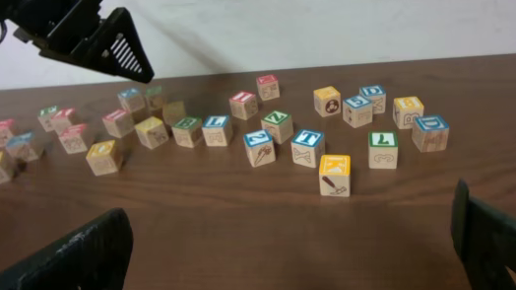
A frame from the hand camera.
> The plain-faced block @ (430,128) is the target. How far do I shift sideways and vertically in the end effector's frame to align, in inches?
right: 6.3 and down: 3.5
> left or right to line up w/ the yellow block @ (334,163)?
right
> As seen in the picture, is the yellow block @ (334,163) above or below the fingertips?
above
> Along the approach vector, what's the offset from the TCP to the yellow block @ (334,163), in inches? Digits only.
8.0
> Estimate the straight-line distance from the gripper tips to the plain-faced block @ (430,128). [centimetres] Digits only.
30.7
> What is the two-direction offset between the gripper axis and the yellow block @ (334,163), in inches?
right: 1.9 and down: 4.2
